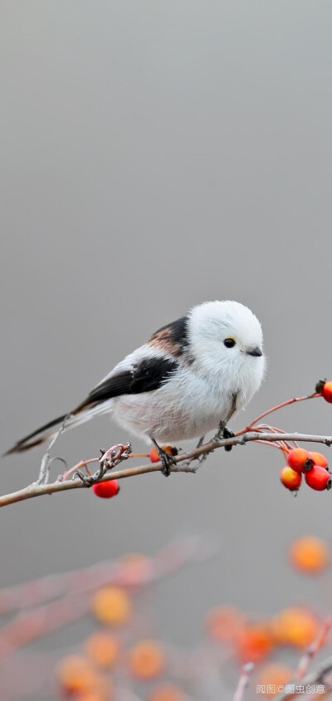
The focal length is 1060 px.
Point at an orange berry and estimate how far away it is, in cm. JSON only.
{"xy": [77, 676], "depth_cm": 38.4}
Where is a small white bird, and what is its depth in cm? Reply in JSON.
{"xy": [178, 379], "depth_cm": 46.1}
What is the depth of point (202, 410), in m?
0.446
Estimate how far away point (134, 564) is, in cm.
44.2
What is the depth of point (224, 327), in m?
0.440
